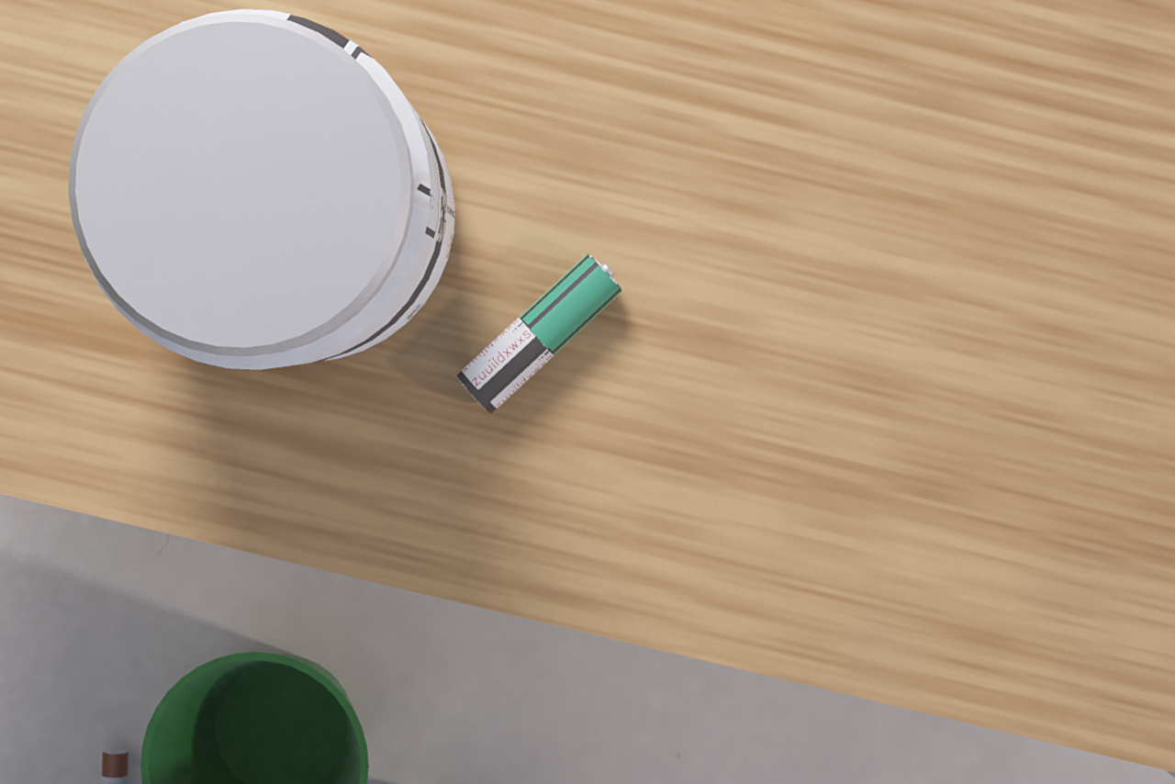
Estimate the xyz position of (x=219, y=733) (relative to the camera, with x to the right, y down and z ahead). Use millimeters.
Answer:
(-151, 140, 956)

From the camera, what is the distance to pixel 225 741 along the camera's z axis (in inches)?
37.66

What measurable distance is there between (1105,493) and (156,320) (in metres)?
0.281

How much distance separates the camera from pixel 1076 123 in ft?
2.127

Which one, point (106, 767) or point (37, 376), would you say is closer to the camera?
point (37, 376)

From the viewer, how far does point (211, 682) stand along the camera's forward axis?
3.001 feet

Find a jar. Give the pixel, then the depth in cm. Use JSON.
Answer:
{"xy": [259, 193], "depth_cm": 51.1}

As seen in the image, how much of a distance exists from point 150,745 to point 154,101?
0.421 metres

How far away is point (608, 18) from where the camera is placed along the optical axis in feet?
2.122

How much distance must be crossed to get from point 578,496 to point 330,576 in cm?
32.9

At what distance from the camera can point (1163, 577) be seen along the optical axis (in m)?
0.652

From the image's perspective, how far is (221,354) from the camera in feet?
1.686

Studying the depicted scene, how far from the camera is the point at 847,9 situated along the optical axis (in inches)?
25.47

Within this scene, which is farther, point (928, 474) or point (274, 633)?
point (274, 633)

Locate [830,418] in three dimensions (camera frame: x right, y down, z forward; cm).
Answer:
(6.8, 0.7, 65.0)

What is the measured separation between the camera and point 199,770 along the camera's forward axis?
929 mm

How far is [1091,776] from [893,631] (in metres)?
0.347
